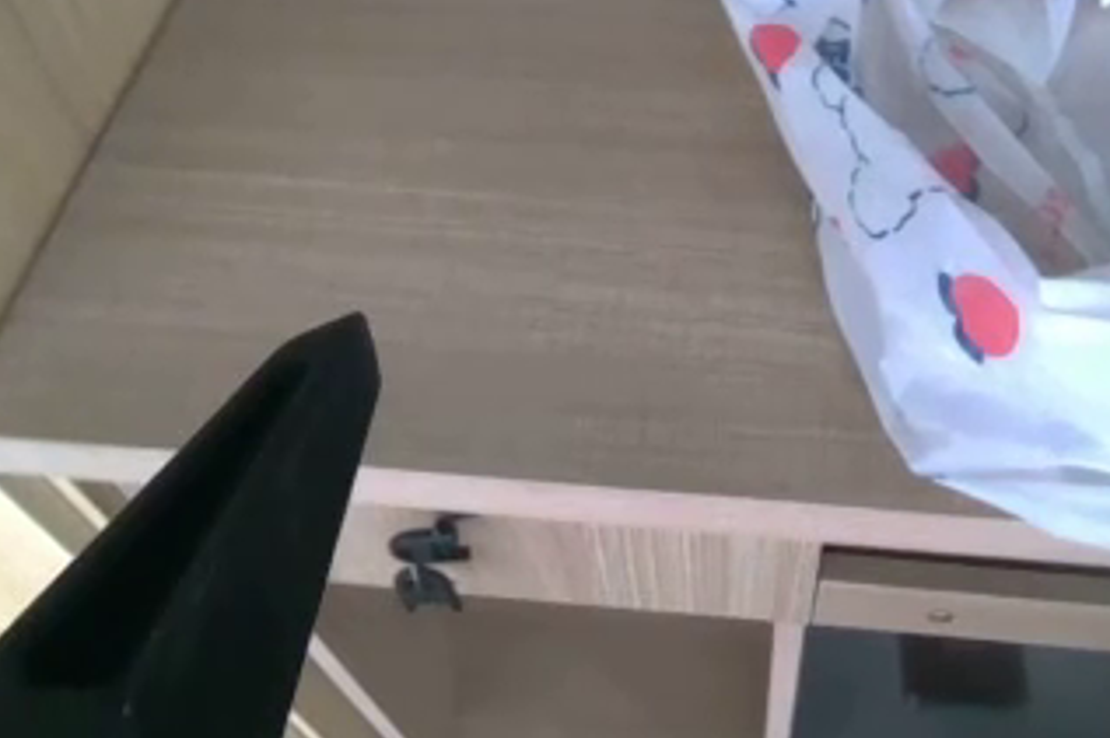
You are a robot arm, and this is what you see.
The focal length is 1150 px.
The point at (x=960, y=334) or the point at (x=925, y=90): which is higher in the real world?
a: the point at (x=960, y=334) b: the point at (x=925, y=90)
a

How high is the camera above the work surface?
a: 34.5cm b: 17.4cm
a

